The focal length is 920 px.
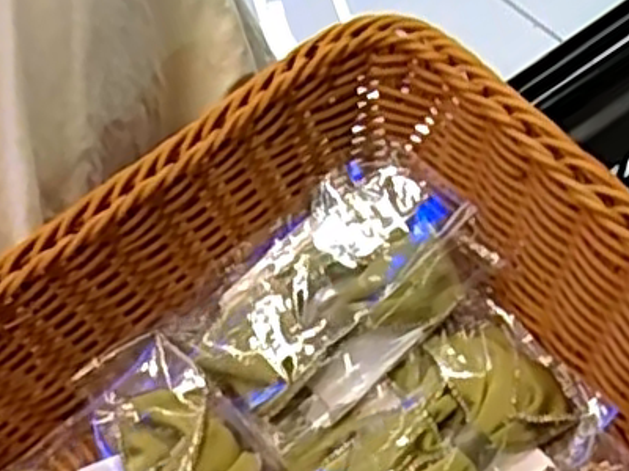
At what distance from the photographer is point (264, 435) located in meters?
0.336

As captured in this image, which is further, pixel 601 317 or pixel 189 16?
pixel 189 16

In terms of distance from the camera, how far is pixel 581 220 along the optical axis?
32.7 cm

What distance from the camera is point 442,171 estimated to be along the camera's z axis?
0.380 meters

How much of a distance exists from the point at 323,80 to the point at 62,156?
105mm

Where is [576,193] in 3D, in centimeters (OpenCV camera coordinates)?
(9.2, -1.5, 32.2)

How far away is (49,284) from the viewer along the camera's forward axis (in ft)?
1.090

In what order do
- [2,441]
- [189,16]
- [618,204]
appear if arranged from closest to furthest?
[618,204], [2,441], [189,16]

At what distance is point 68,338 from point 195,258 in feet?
0.185

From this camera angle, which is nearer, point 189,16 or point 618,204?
point 618,204

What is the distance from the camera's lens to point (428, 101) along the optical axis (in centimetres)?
36.4

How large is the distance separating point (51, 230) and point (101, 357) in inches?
2.16

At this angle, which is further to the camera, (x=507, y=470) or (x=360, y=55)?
(x=360, y=55)

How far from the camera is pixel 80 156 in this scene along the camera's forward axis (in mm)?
367

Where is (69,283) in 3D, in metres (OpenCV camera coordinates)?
(-0.088, 0.018, 0.336)

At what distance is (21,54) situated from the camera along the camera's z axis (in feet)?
1.111

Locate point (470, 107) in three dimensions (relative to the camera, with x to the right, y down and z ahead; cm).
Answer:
(5.9, -4.8, 34.7)

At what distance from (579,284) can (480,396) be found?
0.055 meters

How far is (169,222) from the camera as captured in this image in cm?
34.8

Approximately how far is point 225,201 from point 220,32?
81 mm

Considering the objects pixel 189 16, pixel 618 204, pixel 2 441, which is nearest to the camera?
pixel 618 204

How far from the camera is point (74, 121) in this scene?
1.181ft

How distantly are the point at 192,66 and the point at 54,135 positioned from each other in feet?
0.240
